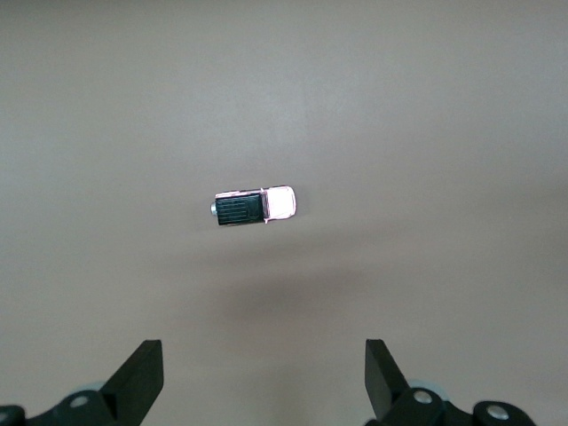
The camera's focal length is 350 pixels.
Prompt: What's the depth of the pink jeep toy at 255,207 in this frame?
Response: The depth is 53cm.

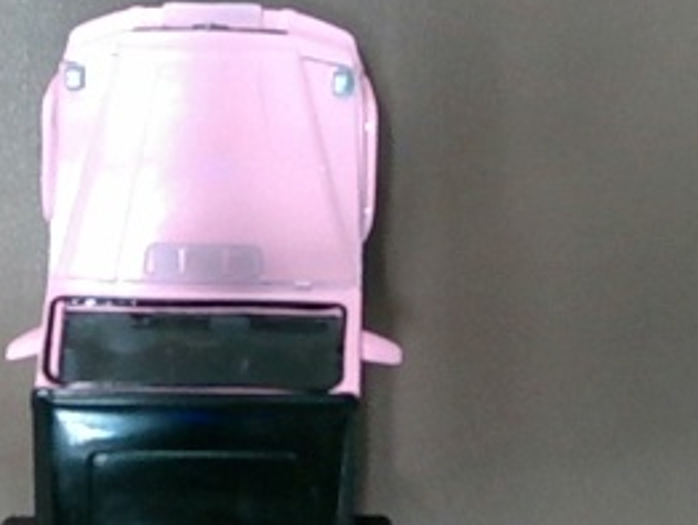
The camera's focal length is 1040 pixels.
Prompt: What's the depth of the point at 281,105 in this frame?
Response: The depth is 14cm.

